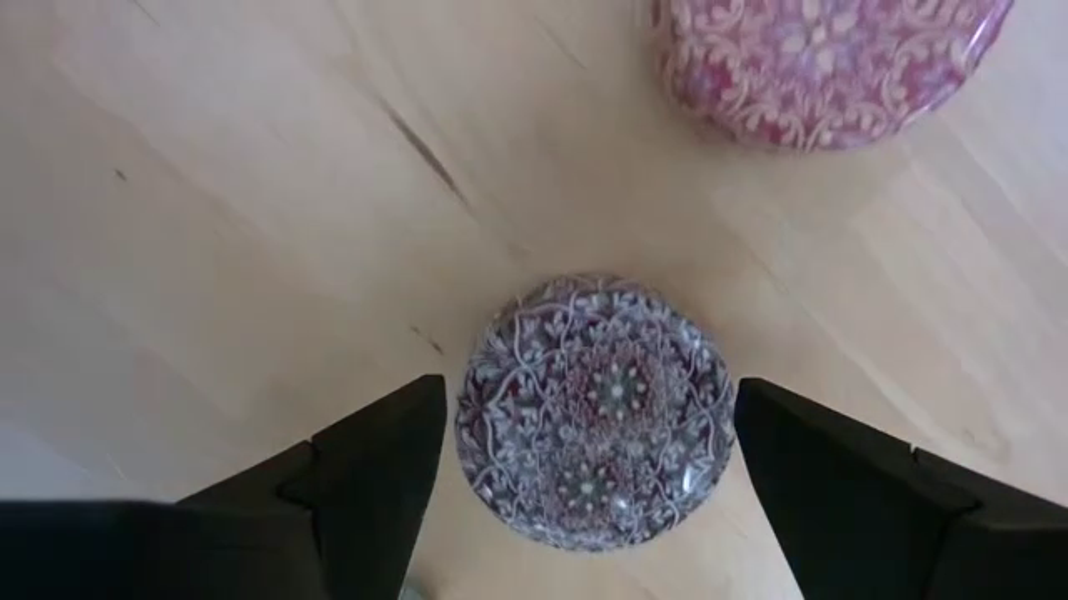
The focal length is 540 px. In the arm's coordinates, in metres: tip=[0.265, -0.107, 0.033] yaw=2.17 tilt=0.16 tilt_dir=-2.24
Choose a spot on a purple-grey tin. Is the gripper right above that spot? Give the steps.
Purple-grey tin: at (598, 409)
Where the gripper would land: (587, 385)
Gap right in the picture ~ 0.002 m
Gap up in the picture ~ -0.005 m
Picture right, in the arm's axes = (cos(yaw), sin(yaw)) = (cos(2.17), sin(2.17)) = (-0.564, 0.826)
Picture up, in the arm's axes = (-sin(yaw), cos(yaw)) = (-0.826, -0.564)
Move = gap right * picture right + gap up * picture up = 0.002 * (-0.564, 0.826) + (-0.005) * (-0.826, -0.564) = (0.003, 0.004) m
Goal = tip + move = (0.265, -0.107) + (0.003, 0.004) = (0.268, -0.103) m
Length of the move = sqrt(0.003**2 + 0.004**2) = 0.005 m
Lined up (within 0.02 m)? 0.005 < 0.02, so yes
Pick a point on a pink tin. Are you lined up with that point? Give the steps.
Pink tin: at (825, 67)
Where the gripper would land: (587, 385)
Gap right in the picture ~ 0.045 m
Gap up in the picture ~ 0.065 m
Picture right, in the arm's axes = (cos(yaw), sin(yaw)) = (cos(2.17), sin(2.17)) = (-0.564, 0.826)
Picture up, in the arm's axes = (-sin(yaw), cos(yaw)) = (-0.826, -0.564)
Move = gap right * picture right + gap up * picture up = 0.045 * (-0.564, 0.826) + 0.065 * (-0.826, -0.564) = (-0.079, 0.001) m
Goal = tip + move = (0.265, -0.107) + (-0.079, 0.001) = (0.186, -0.106) m
Length of the move = sqrt((-0.079)**2 + 0.001**2) = 0.079 m
Lined up (within 0.02 m)? 0.079 >= 0.02, so no
